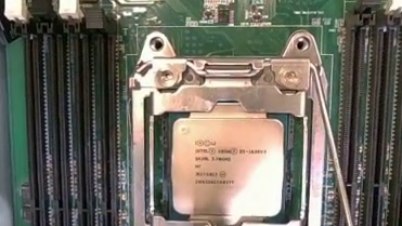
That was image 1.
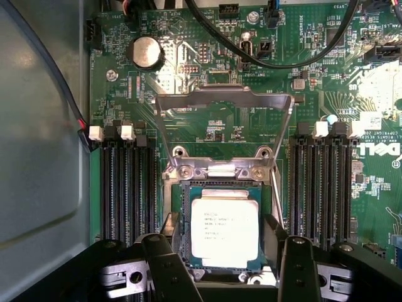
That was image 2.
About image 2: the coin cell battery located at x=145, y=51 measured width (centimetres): 2.5
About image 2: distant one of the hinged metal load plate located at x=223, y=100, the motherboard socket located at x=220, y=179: motherboard socket
